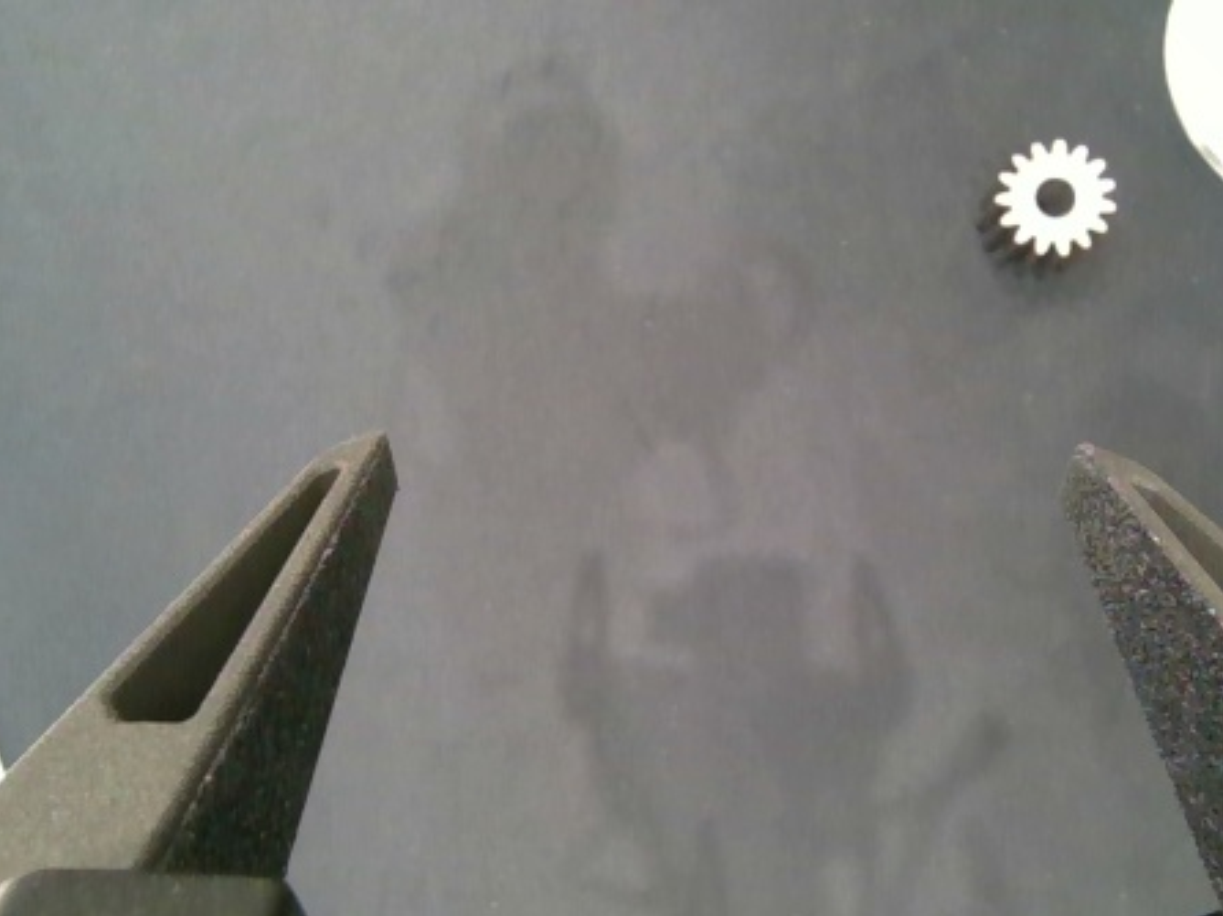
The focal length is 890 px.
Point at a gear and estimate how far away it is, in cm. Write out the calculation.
Location: (1054, 204)
Edge pixels: (1038, 259), (1069, 148)
Size in the image = √((1069 − 1038)² + (259 − 148)²) = 115 px
Physical size ≈ 4.2 cm
Depth = focal length × physical size / size in the image = 890 × 4.2 / 115 = 32.5 cm
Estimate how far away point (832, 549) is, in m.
0.35
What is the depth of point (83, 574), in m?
0.36
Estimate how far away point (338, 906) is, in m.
0.35
